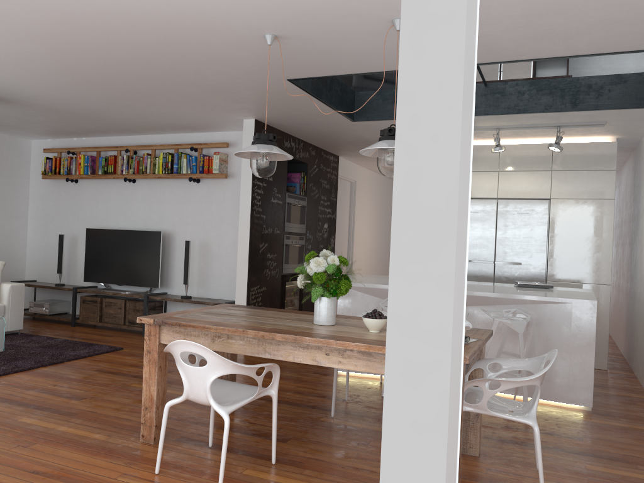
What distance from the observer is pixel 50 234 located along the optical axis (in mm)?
7833

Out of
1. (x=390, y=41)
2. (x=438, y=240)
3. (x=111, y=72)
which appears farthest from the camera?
(x=111, y=72)

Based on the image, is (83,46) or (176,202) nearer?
(83,46)

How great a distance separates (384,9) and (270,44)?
31.8 inches

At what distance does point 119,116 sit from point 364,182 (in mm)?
4368

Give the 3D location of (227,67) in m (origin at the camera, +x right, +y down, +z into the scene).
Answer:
(-0.71, -1.31, 4.21)

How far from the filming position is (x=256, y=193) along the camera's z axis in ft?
19.8

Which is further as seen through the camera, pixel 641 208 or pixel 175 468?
pixel 641 208

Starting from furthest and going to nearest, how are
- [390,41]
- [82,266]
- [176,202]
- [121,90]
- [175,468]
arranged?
[82,266]
[176,202]
[121,90]
[390,41]
[175,468]

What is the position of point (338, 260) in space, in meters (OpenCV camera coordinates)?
(0.10, 0.11, 3.26)

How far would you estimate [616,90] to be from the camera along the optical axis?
16.0ft

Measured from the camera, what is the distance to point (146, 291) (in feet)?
23.1

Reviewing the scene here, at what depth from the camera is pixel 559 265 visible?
614 centimetres

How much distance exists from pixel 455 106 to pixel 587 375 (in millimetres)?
4202

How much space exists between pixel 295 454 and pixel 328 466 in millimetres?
241

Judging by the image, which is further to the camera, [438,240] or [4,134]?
[4,134]

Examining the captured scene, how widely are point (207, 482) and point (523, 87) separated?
430cm

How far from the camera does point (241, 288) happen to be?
235 inches

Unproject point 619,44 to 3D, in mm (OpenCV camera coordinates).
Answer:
(1809, -1201, 3396)

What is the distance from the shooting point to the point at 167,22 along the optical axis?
3383mm

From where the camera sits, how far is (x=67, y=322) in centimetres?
743

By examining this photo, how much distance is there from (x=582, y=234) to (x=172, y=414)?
464cm

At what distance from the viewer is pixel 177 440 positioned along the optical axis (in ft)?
10.9
